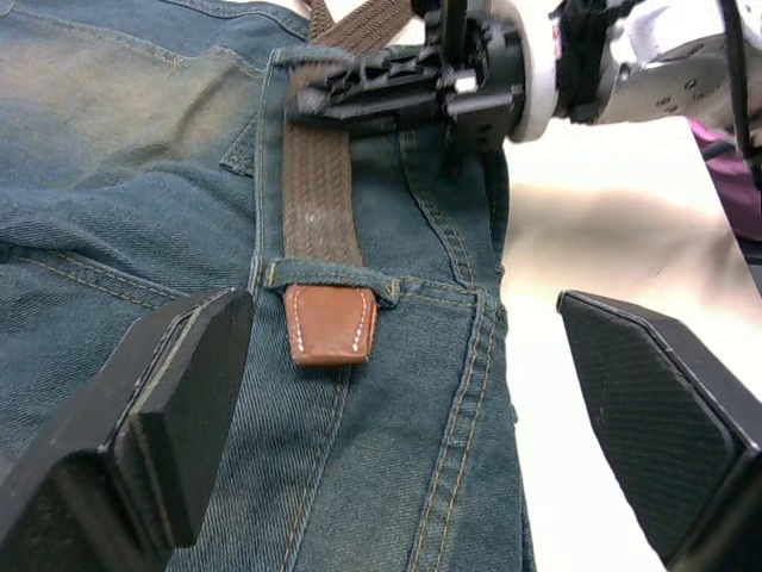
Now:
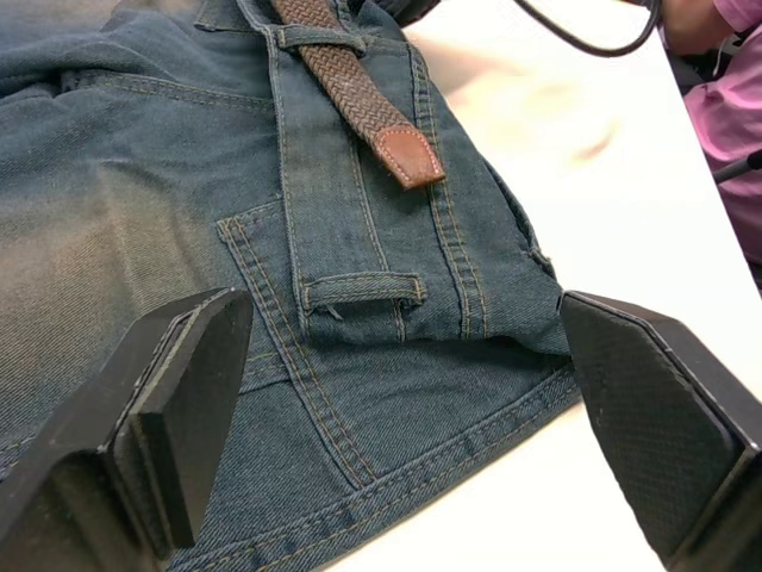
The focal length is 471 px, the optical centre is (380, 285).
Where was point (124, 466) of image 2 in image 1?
on the gripper
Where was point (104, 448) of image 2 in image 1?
on the gripper
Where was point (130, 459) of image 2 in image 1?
on the gripper
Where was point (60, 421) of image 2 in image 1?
on the gripper
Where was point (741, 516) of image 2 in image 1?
on the gripper
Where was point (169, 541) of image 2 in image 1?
on the gripper
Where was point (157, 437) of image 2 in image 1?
on the gripper
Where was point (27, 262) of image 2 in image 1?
out of view
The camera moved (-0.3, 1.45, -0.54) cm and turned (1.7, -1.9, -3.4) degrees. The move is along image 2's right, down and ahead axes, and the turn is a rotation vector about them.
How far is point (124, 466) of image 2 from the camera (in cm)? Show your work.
In image 1: it moves with the camera, so can't triangulate
Depth by eye ~ 5.6 cm
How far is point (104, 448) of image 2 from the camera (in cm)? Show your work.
In image 1: it moves with the camera, so can't triangulate
Depth by eye ~ 5.3 cm
